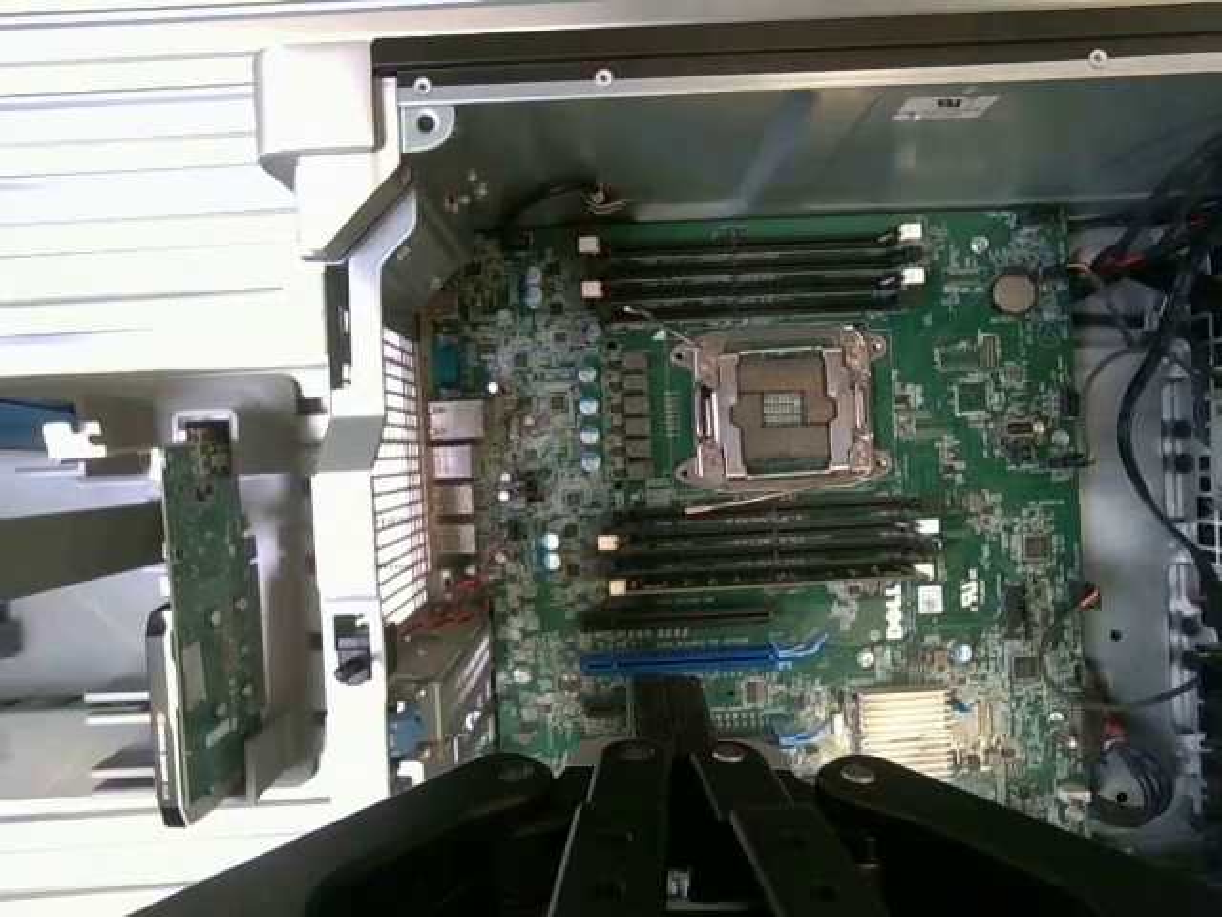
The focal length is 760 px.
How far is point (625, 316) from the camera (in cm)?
35.2
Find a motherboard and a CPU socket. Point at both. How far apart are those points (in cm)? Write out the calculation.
Motherboard: at (757, 457), depth ≈ 35.3 cm
CPU socket: at (783, 396), depth ≈ 35.4 cm
Difference across the image ≈ 3.1 cm
Depth difference = 35.4 - 35.3 = 0.1 cm
Distance = √(difference across the image² + depth difference²) = √(3.1² + 0.1²) = 3.1 cm
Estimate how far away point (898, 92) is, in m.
0.222
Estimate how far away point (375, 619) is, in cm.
20.9
